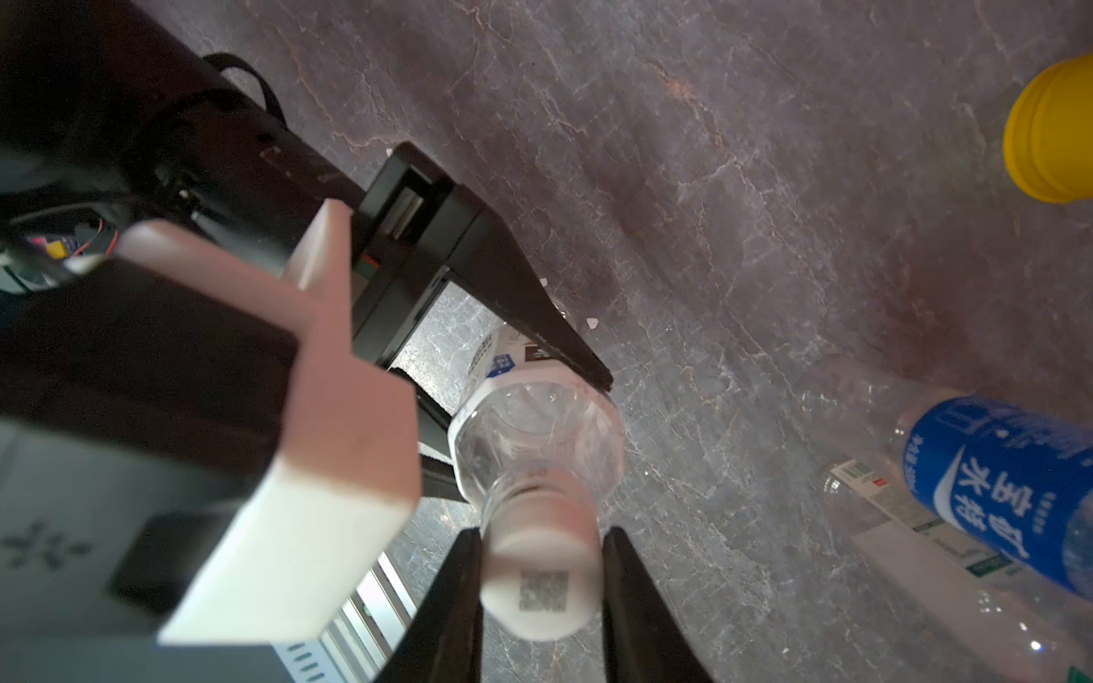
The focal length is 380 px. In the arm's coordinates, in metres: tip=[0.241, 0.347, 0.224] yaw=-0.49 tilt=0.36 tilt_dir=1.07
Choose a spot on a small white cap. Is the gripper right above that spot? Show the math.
Small white cap: pixel (542, 592)
Going straight down, the gripper lands at: (542, 553)
Error right in the image: about 0.000 m
Error up in the image: about -0.001 m
Image right, in the arm's axes = (cos(yaw), sin(yaw)) = (cos(-0.49), sin(-0.49)) = (0.882, -0.471)
Image up, in the arm's axes = (-sin(yaw), cos(yaw)) = (0.471, 0.882)
Move = error right * image right + error up * image up = 0.000 * (0.882, -0.471) + (-0.001) * (0.471, 0.882) = (0.000, -0.001) m
Goal = tip + move = (0.241, 0.347) + (0.000, -0.001) = (0.241, 0.346) m
Distance to move = sqrt(0.000^2 + (-0.001)^2) = 0.001 m
Lined up (within 0.02 m)? 0.001 < 0.02, so yes
